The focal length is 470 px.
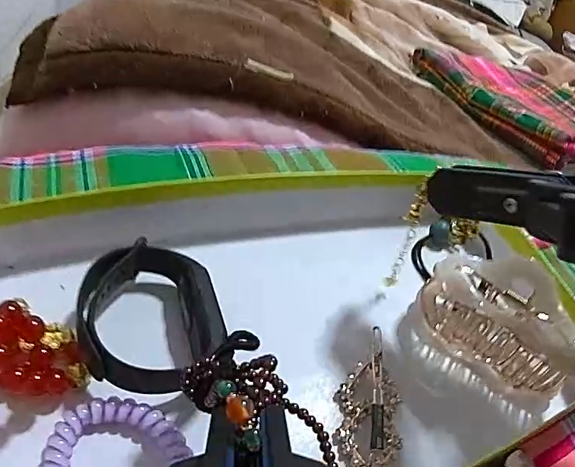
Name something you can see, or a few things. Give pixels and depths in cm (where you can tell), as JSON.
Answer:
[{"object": "white tray", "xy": [176, 218], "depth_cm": 20.8}, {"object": "dark bead bracelet", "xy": [252, 385]}]

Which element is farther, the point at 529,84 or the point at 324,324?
the point at 529,84

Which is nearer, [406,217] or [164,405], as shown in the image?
[164,405]

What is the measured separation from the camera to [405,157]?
33.8 centimetres

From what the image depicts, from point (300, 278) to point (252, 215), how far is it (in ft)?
0.126

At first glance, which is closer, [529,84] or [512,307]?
[512,307]

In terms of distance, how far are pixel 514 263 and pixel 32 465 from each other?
219 mm

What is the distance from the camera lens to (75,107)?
331 mm

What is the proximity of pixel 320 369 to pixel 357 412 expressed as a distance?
0.080ft

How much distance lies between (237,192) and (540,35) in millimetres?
2450

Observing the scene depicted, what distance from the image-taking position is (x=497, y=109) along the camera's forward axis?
0.584 m

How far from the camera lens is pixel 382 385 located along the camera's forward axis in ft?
0.581

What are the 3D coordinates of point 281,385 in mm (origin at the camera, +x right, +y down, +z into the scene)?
(-1, 45, 134)

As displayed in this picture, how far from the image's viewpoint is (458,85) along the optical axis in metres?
0.625

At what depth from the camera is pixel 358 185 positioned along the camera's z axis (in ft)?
0.807

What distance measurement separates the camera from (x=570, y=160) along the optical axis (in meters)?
0.572

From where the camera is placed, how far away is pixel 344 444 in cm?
15.8

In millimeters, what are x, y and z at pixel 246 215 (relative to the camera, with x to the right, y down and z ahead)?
(-19, -9, 225)
